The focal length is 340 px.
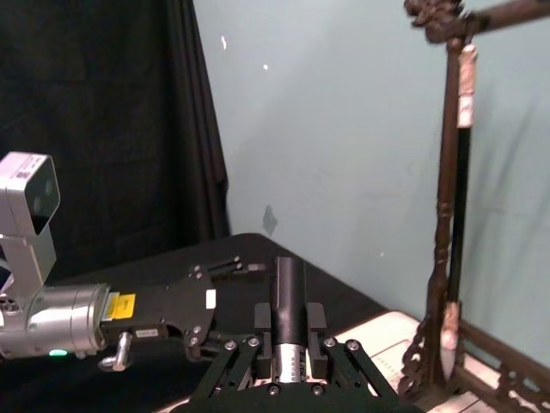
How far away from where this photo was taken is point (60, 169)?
0.723 m

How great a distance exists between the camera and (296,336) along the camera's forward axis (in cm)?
15.2

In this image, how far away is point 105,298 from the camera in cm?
29.1

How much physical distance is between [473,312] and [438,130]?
205 millimetres

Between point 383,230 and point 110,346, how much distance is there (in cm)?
35.0

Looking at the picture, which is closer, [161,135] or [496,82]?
[496,82]

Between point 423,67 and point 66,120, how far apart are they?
0.699 metres

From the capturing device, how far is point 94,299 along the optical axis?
10.89 inches

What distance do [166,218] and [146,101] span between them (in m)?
0.295

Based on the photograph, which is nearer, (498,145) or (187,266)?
(498,145)

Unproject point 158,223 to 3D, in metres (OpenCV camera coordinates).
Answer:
(-0.295, 0.043, 0.874)

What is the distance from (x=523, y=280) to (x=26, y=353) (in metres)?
0.442

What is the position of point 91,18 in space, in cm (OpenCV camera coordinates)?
(-38.6, -40.0, 71.4)

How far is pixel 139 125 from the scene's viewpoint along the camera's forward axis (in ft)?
2.651

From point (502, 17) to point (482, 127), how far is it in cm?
14.7

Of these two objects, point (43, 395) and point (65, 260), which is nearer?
point (43, 395)

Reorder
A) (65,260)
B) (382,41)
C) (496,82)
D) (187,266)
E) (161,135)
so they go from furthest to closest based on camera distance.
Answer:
1. (161,135)
2. (65,260)
3. (187,266)
4. (382,41)
5. (496,82)

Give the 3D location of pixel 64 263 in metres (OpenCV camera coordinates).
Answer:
(-0.467, 0.129, 0.754)

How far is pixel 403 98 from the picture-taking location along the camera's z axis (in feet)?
1.290

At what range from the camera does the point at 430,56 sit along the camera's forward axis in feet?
1.157

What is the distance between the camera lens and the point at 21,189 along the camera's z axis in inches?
7.53

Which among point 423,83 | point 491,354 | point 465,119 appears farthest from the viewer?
point 423,83

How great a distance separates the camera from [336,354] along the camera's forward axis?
139mm
